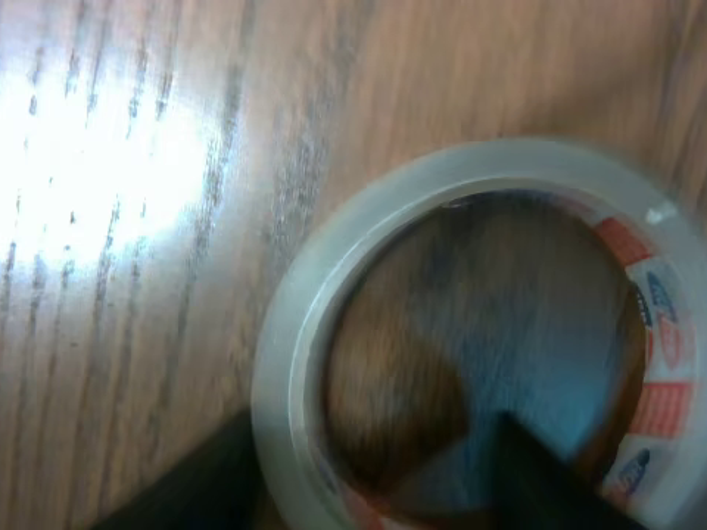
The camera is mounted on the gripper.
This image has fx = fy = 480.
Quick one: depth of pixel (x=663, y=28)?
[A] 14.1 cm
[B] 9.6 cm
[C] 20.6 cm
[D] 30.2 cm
B
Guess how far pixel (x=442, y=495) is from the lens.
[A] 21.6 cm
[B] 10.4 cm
B
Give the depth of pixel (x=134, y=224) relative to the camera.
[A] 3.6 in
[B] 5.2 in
A
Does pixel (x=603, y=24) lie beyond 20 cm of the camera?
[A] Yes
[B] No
B
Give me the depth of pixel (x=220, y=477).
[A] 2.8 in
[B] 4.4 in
A
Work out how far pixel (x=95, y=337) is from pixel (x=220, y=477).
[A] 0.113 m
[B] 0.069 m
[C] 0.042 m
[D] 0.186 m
C
